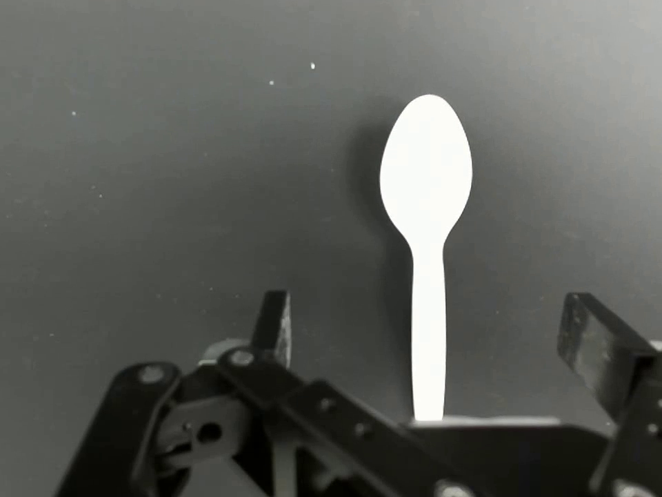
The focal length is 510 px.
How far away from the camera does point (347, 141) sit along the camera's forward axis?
184mm

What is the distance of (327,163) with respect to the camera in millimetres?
186

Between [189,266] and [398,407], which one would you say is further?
[398,407]

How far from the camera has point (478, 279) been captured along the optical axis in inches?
7.90

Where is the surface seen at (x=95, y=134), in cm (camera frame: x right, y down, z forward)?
(-8.5, -4.1, 18.3)

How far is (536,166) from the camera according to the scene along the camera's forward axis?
18.6 cm

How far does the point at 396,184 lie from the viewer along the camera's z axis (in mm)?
181

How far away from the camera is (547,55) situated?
17.4 cm

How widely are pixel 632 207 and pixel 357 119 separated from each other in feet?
0.358

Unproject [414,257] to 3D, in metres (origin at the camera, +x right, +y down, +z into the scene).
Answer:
(0.032, 0.003, 0.192)

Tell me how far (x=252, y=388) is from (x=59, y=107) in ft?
0.445

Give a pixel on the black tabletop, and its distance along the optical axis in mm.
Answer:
[96, 234], 195 mm

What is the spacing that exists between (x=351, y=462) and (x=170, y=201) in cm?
13.9

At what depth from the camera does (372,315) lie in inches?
8.11

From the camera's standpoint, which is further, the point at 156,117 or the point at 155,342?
the point at 155,342

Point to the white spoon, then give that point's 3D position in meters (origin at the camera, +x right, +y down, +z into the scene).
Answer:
[427,173], at (0.034, -0.027, 0.180)

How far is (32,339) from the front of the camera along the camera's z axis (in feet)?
0.690

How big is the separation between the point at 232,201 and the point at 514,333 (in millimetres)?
125

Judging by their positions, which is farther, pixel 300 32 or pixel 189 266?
pixel 189 266
